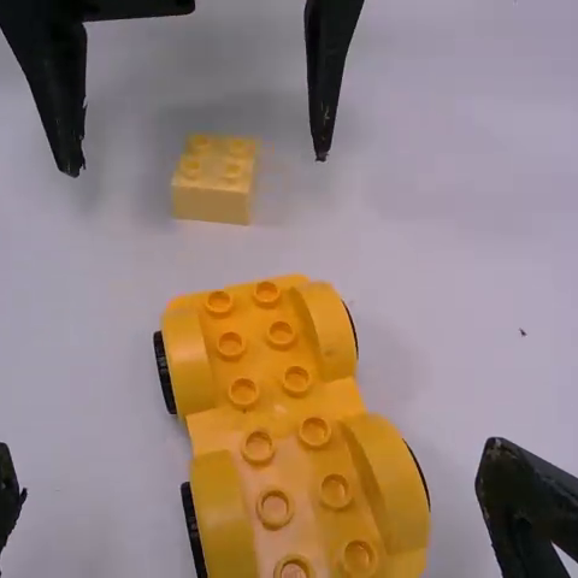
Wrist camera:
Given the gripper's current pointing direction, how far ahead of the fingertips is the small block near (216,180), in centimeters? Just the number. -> 12.5
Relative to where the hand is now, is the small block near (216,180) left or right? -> left
